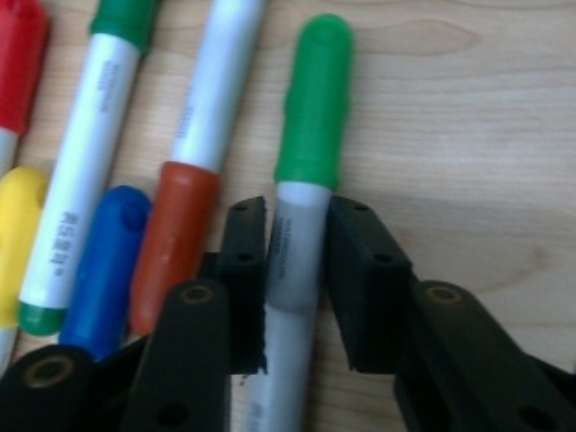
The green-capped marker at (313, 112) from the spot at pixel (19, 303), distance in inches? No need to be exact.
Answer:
4 in
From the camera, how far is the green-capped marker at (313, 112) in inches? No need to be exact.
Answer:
4 in
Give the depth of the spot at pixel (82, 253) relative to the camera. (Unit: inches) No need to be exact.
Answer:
4 in
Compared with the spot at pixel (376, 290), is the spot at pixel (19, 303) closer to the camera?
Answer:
No
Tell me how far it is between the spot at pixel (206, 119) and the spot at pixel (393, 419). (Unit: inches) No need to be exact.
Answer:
4 in
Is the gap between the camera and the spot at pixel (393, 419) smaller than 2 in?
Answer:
No
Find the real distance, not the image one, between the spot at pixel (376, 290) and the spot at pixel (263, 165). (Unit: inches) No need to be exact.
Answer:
2 in
